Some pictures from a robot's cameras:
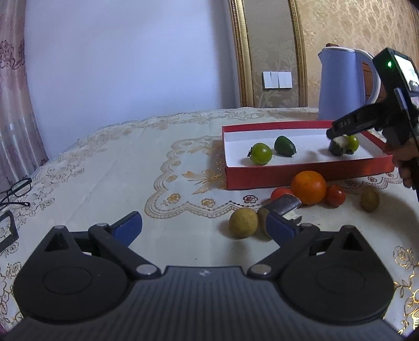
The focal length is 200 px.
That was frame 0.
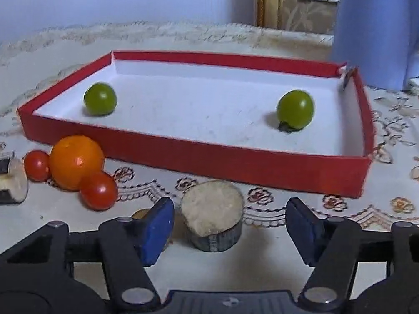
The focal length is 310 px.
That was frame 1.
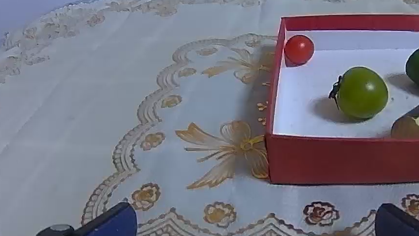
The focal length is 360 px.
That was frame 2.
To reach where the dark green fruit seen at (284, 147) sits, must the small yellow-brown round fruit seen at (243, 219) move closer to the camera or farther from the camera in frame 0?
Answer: farther
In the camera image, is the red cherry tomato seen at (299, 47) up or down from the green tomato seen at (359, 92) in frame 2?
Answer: up
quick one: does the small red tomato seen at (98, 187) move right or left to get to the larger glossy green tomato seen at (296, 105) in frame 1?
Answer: right
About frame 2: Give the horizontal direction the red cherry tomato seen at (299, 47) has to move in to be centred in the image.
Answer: left
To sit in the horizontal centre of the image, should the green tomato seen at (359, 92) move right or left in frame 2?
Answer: left
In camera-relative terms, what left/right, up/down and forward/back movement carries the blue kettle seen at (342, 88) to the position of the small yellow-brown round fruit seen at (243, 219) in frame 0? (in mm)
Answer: 332 millimeters to the left, 256 millimeters down and 220 millimeters back
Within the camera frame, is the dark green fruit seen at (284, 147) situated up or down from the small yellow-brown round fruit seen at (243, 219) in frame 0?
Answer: up
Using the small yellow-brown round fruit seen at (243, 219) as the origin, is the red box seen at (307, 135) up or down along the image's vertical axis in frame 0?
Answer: up
